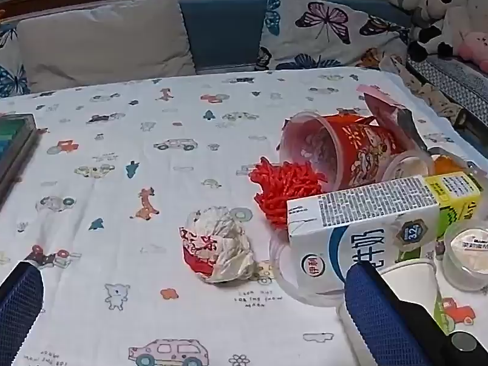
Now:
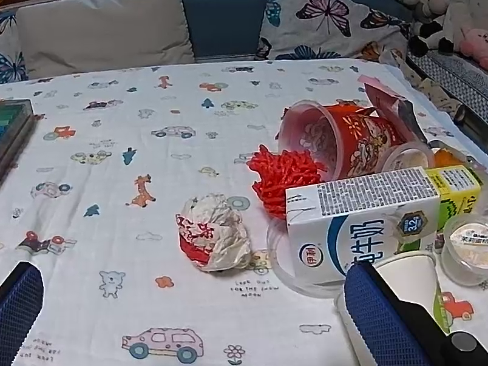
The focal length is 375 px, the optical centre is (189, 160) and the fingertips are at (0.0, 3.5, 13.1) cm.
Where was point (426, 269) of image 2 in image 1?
[427, 277]
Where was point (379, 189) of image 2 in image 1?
[379, 199]
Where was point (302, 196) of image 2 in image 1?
[303, 207]
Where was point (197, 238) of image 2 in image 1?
[201, 251]
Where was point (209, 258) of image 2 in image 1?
[212, 270]
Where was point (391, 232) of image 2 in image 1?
[392, 240]
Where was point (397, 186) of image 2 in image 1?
[396, 195]
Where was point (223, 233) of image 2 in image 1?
[226, 245]
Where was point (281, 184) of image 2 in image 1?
[282, 195]
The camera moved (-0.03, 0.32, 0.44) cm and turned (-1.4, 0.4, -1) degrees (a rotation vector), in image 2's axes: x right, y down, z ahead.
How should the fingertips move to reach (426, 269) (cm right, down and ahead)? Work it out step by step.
In image 1: (427, 277)
Lens distortion: too large to triangulate
Depth by eye ≈ 18.2 cm
Right of the camera ≈ 13.9 cm
Down from the camera ≈ 6.4 cm
From the fingertips = (right, down, depth) - fingertips = (13.9, 6.4, 18.2) - (0.0, 3.5, 13.1) = (13.9, 2.9, 5.1) cm
Is that point where the fingertips would close? no
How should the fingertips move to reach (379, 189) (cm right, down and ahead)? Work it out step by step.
In image 1: (379, 199)
Lens distortion: too large to triangulate
Depth by eye ≈ 22.5 cm
Right of the camera ≈ 12.6 cm
Down from the camera ≈ 1.9 cm
From the fingertips = (right, down, depth) - fingertips = (12.6, 1.9, 22.5) - (0.0, 3.5, 13.1) = (12.6, -1.6, 9.4) cm
Is that point where the fingertips would close? no
